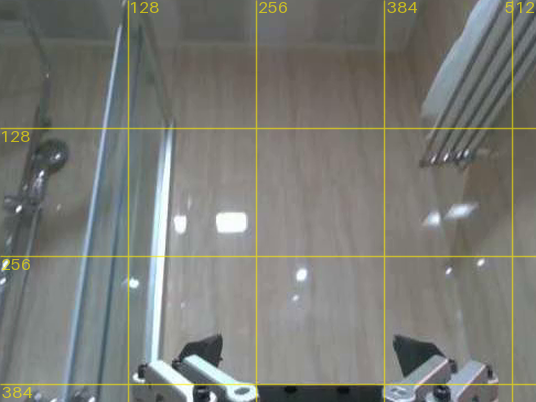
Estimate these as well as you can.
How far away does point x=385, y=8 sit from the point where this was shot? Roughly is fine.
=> 160 cm.
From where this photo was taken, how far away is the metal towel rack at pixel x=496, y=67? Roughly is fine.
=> 91 cm.
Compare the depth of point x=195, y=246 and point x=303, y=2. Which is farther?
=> Point x=303, y=2.
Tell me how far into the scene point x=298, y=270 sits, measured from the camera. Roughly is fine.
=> 135 cm.
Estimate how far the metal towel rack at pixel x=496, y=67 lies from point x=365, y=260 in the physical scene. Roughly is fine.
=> 68 cm.
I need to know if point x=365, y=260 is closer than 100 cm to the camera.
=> No.
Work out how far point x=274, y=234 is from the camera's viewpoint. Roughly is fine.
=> 140 cm.
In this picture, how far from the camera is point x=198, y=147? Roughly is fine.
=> 152 cm.
